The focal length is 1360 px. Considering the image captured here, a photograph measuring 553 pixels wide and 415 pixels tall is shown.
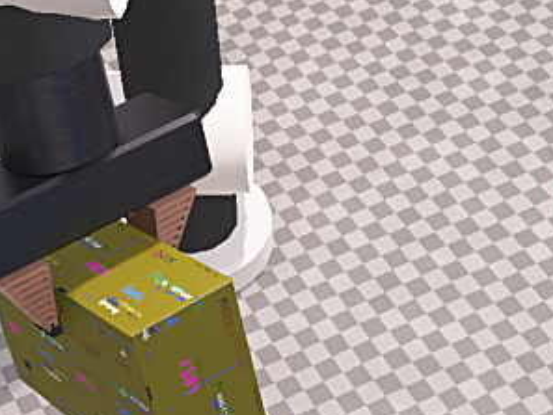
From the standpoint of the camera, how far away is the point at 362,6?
4.580 feet

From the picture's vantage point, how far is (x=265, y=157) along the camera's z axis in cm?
126.6

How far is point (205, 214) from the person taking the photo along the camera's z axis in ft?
3.661

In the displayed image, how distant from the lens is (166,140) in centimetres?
67.1

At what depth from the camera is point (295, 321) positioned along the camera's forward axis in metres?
1.142

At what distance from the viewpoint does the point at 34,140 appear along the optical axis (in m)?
0.631

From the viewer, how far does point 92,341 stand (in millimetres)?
658

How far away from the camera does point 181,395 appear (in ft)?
2.105
